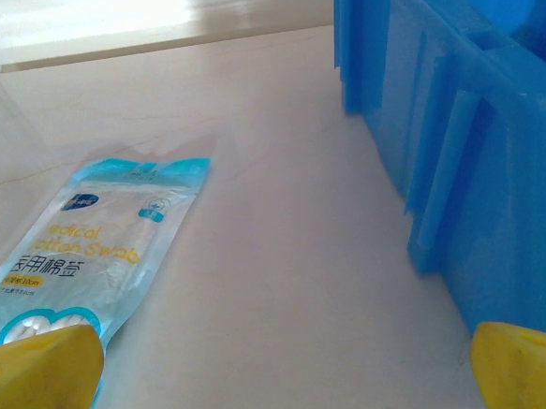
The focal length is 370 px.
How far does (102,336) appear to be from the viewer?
161mm

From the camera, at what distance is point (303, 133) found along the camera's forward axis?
0.261 meters

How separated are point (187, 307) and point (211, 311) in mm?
12

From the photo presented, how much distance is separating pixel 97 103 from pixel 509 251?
32.8cm

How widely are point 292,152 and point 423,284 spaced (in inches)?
4.73

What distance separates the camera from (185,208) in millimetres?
220

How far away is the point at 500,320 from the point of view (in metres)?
0.123

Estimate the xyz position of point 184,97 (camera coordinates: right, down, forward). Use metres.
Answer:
(-0.075, -0.091, 0.313)

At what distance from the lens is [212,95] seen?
1.018ft

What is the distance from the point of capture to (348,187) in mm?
221

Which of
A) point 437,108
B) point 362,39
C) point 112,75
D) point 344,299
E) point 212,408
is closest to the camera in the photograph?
point 437,108

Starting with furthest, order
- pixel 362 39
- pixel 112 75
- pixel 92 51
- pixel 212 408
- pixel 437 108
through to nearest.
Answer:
pixel 92 51
pixel 112 75
pixel 362 39
pixel 212 408
pixel 437 108

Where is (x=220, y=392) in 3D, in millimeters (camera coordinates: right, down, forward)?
(-22, 78, 151)

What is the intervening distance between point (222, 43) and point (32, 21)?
20.1cm

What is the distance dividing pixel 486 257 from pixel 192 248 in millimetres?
142

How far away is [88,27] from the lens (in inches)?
15.51

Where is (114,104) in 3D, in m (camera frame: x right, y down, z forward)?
(-0.137, -0.087, 0.320)

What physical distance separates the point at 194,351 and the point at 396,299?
0.095 meters

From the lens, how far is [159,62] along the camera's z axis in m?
0.365

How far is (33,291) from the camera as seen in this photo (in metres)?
0.178

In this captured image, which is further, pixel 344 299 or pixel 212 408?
pixel 344 299

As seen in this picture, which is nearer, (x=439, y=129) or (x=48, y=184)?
(x=439, y=129)

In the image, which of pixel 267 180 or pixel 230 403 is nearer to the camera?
pixel 230 403
